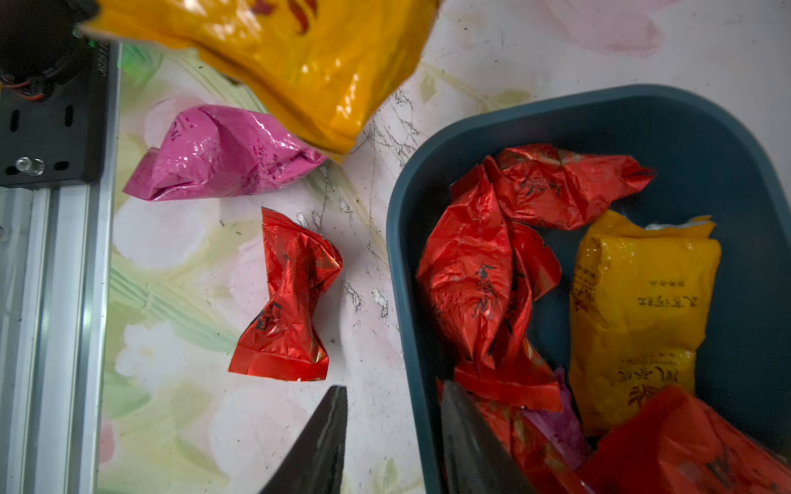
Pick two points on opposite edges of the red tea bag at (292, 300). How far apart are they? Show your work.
Real size ≈ 8.2 cm
Edges: (276, 378), (307, 229)
Size in pixels = √((307 - 276)² + (378 - 229)²) = 152 px
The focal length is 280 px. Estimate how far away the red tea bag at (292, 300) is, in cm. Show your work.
Distance from the camera = focal length × real size / size in pixels = 280 × 8.2 / 152 = 15.1 cm
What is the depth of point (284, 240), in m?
0.149
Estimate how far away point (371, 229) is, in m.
0.189
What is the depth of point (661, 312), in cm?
13.1
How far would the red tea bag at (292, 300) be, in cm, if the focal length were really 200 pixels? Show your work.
Distance from the camera = focal length × real size / size in pixels = 200 × 8.2 / 152 = 10.8 cm
